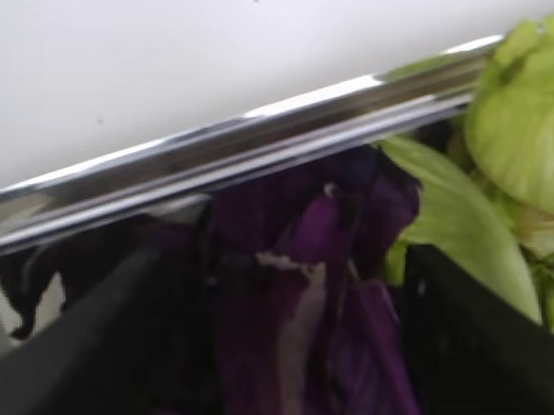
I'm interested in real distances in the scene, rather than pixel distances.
### how far is it the spot at 391,327 to the spot at 304,9
roughly 8.5 centimeters

### I want to know how far the spot at 286,130 is from the camera.
It's about 13.6 centimeters away.

### I need the actual distance from the spot at 172,184 to the spot at 9,41, not the on-screen one.
I get 6.0 centimeters.

### Distance between the spot at 353,340 and the spot at 286,130 please
Close to 5.4 centimeters.

### Tell me how far into the scene the spot at 385,53 sits, measured from the camera.
About 16.3 centimeters.

### At what distance from the camera does the spot at 9,41 appear?
I'd estimate 15.1 centimeters.

### Looking at this photo, would you say the spot at 304,9 is nearer to the camera than the spot at 172,184?
no

